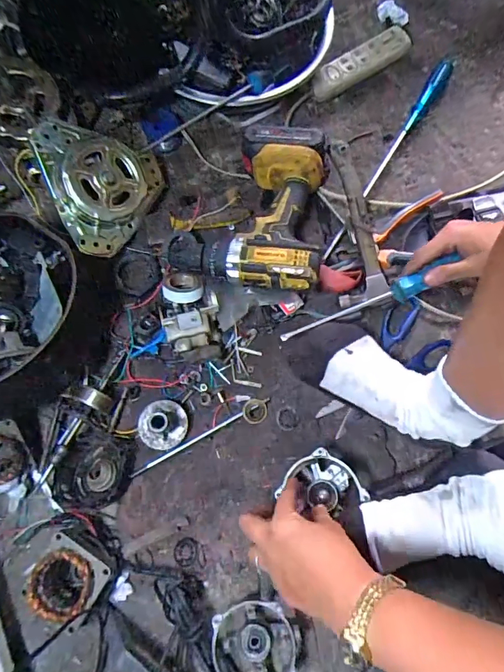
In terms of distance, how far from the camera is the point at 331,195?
0.61 metres

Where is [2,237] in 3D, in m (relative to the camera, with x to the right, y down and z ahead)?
(-0.282, -0.112, 0.470)

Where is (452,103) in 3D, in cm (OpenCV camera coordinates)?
(31.3, -36.3, 64.9)

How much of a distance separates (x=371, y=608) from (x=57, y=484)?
0.37m

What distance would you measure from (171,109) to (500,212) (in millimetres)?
476

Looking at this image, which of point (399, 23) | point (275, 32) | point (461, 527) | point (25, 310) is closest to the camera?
point (461, 527)

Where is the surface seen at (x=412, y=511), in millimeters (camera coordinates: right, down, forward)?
(158, 173, 409)

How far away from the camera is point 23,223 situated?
1.550ft

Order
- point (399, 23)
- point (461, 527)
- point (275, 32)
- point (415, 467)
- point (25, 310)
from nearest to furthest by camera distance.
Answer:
point (461, 527), point (25, 310), point (415, 467), point (275, 32), point (399, 23)

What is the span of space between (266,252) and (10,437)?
36.6cm

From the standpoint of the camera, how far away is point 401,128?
2.084ft

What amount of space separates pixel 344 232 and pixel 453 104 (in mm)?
289

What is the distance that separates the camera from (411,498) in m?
0.42

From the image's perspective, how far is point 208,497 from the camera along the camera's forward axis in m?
0.49

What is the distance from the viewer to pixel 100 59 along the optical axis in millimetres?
596

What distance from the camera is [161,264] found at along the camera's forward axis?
0.57 meters

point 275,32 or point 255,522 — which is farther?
point 275,32

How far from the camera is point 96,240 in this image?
0.55 meters

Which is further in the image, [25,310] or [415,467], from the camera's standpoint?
[415,467]

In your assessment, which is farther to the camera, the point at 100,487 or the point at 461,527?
the point at 100,487

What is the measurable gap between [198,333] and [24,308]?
0.631 feet

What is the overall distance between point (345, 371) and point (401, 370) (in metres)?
0.07

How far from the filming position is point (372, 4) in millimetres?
700
